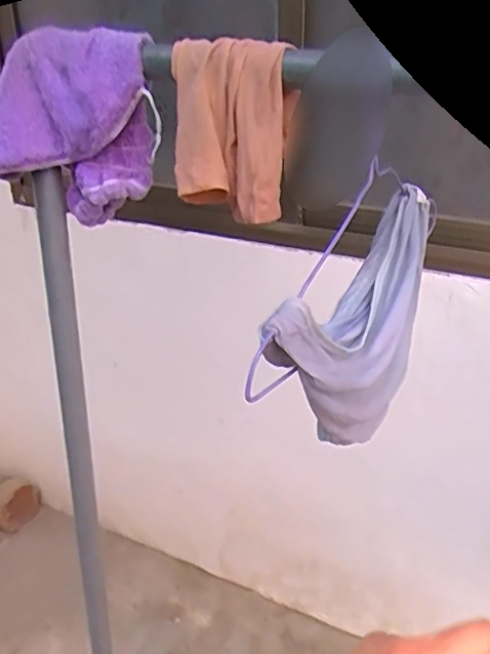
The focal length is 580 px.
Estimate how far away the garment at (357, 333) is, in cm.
52.4
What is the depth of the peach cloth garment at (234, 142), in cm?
51.5
